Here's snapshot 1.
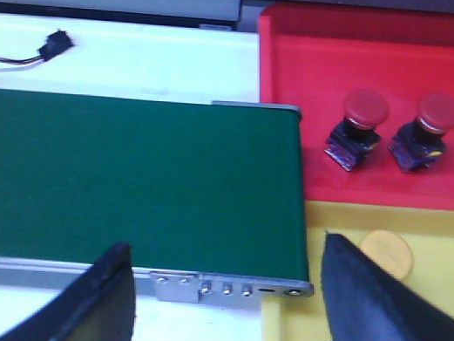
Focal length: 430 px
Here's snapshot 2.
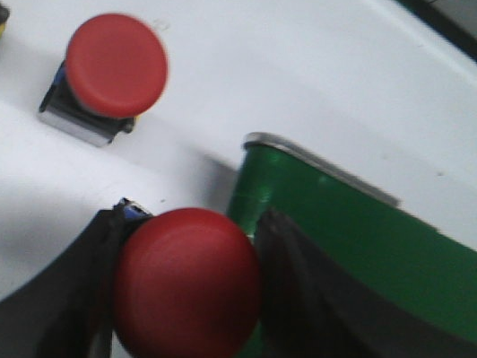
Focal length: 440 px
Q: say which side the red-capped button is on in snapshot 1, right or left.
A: right
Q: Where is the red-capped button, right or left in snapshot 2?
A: left
